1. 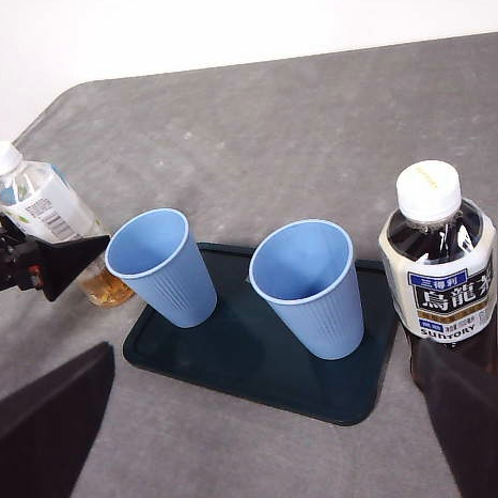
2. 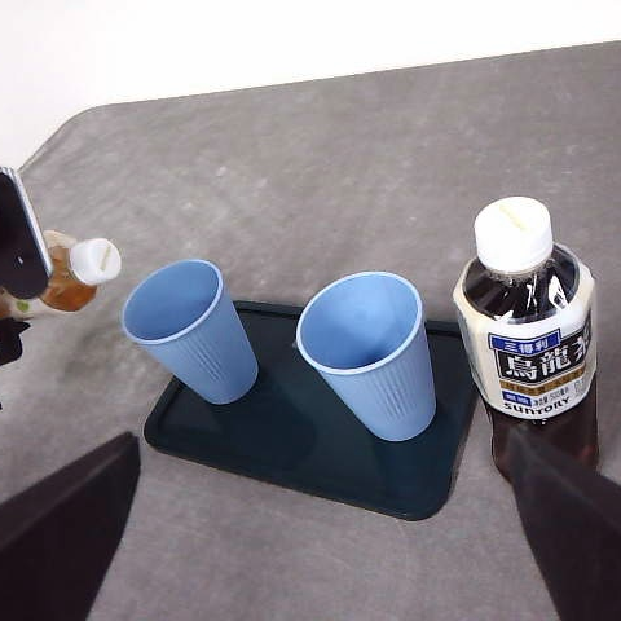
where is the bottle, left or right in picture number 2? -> right
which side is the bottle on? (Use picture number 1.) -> right
